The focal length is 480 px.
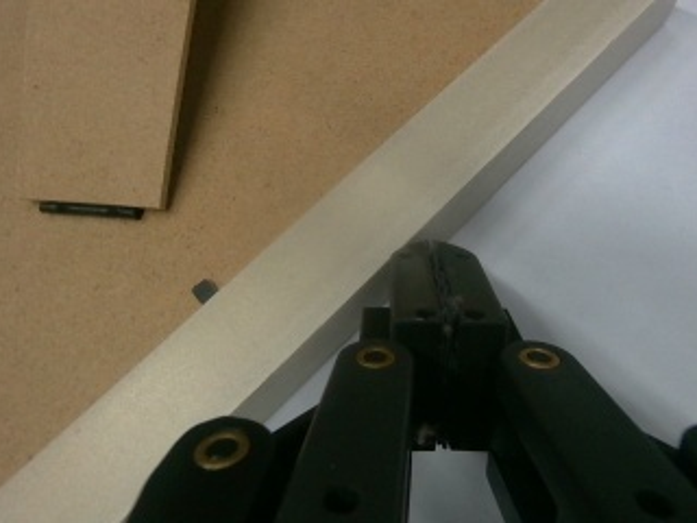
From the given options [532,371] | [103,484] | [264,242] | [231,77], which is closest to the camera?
[532,371]

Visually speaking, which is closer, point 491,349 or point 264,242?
point 491,349

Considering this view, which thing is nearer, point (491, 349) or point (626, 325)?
point (491, 349)

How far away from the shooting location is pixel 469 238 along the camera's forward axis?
0.109 m

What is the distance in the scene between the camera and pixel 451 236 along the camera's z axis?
0.107 meters

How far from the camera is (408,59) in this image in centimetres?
14.5

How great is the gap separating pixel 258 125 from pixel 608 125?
0.103 m

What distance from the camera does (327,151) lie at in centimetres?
13.6

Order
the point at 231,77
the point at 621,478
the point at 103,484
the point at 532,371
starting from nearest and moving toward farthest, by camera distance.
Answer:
1. the point at 621,478
2. the point at 532,371
3. the point at 103,484
4. the point at 231,77

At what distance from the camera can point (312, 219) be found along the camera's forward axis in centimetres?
11.5

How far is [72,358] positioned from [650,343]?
0.457ft

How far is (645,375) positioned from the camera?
0.098 m

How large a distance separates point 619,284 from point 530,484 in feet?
0.207

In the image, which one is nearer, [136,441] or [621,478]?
[621,478]

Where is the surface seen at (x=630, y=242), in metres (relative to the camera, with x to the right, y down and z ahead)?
(0.069, -0.005, 0.111)

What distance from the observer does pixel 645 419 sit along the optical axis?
9.5 cm

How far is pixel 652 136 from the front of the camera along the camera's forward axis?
121mm

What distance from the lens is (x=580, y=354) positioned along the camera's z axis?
0.337ft

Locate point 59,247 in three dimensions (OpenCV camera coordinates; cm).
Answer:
(-8.5, -0.4, 14.6)

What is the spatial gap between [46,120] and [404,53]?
10.8cm

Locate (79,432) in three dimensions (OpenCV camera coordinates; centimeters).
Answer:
(-5.5, 3.5, 10.0)

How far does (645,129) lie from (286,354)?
111mm
